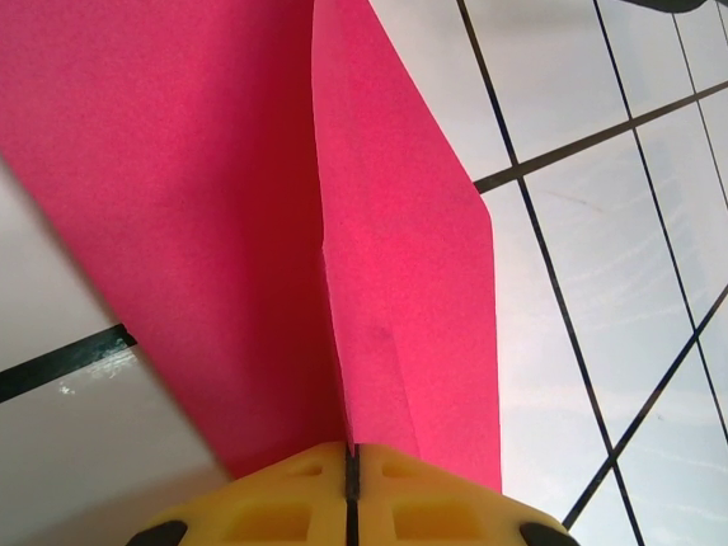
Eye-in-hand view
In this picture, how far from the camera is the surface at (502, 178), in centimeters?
The camera is separated from the surface at (502, 178) by 15.1 cm.

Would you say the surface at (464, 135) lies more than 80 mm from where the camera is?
yes

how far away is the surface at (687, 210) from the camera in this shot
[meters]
In this image, the depth of the surface at (687, 210) is roughly 0.250 m.

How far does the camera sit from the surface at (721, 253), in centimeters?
From the lens, the surface at (721, 253) is about 27.2 cm away.

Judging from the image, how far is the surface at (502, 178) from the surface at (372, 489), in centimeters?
The vector from the surface at (502, 178) to the surface at (372, 489) has a length of 10.7 cm.

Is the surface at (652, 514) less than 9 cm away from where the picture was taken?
no

